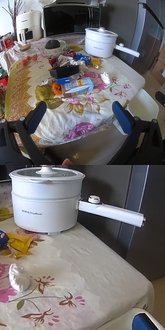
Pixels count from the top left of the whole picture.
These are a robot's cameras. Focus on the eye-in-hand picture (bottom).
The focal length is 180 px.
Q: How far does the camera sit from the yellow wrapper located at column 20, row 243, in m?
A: Approx. 0.466 m.
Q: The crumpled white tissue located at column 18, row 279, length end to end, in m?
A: Approx. 0.054 m.
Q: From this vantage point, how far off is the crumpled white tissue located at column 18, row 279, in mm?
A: Approx. 333 mm.
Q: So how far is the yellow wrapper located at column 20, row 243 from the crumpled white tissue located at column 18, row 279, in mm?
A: Approx. 161 mm.
